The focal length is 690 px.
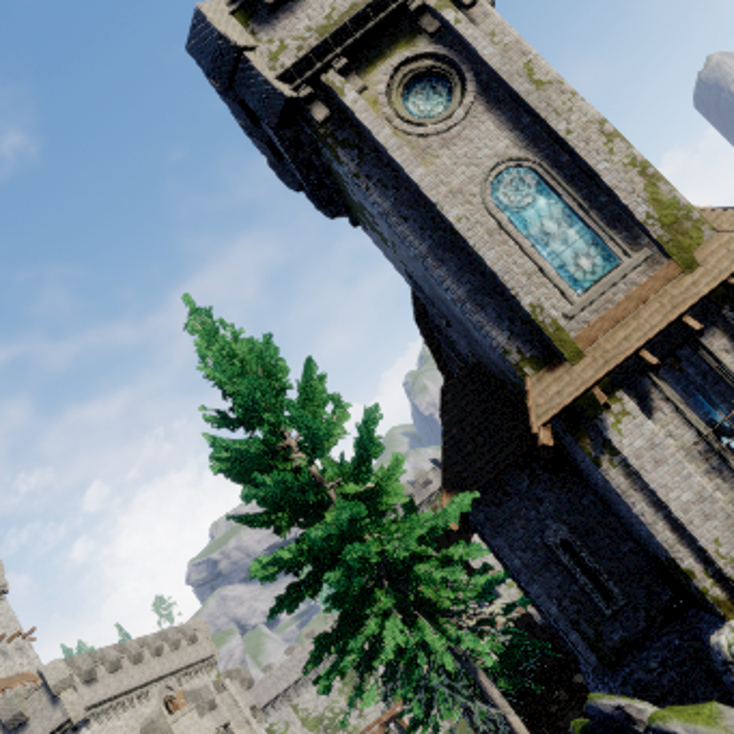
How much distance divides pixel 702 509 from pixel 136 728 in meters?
45.9

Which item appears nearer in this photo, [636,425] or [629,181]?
[636,425]

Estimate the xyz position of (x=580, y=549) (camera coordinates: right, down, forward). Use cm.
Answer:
(558, 476, 1742)

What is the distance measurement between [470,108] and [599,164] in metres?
3.71

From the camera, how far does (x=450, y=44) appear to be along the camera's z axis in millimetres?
18307

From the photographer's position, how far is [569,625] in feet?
56.3

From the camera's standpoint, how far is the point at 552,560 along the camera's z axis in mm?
17660

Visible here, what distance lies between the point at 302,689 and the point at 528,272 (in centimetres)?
7065

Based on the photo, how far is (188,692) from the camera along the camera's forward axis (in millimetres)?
48736

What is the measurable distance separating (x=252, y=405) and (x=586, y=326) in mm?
7876

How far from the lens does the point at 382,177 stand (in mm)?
18075

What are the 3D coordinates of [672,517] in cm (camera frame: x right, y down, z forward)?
(670, 329, 1451)

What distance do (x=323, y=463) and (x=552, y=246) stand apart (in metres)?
9.05

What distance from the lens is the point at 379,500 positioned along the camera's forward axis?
1588cm

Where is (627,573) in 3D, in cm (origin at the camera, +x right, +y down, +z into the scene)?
(675, 533, 1718)

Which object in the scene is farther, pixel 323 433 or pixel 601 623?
pixel 601 623

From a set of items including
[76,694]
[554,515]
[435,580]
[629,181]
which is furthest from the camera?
[76,694]

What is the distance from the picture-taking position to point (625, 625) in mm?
16917

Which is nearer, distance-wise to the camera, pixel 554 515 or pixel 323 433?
pixel 323 433

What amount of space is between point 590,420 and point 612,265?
3835 millimetres

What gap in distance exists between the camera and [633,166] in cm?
1667

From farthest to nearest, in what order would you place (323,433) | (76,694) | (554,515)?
(76,694)
(554,515)
(323,433)

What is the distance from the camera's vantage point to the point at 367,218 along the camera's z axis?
2083cm
